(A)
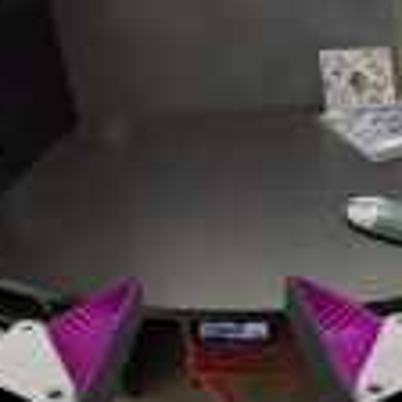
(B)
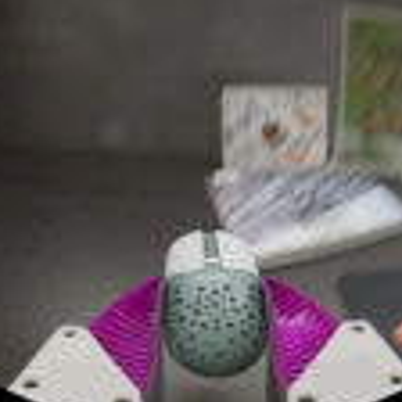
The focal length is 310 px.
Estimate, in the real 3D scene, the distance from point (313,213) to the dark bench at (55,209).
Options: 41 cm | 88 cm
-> 41 cm
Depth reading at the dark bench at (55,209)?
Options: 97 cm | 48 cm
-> 48 cm
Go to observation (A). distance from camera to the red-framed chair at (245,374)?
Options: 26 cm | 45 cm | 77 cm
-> 45 cm
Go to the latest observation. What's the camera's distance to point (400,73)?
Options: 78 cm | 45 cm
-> 45 cm
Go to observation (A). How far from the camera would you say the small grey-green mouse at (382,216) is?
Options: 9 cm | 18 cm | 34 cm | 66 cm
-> 34 cm
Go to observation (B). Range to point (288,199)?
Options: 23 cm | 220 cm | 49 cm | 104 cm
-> 49 cm
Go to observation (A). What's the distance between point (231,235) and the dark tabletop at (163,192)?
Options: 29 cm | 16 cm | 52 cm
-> 16 cm
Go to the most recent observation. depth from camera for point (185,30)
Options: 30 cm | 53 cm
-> 53 cm
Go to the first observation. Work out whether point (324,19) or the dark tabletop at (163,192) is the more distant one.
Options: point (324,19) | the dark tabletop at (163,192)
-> point (324,19)
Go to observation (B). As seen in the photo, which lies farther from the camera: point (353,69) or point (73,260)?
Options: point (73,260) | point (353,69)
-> point (353,69)
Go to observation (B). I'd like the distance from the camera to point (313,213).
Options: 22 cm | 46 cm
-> 46 cm
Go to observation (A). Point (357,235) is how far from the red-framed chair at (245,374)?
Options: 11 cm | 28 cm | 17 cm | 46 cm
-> 28 cm
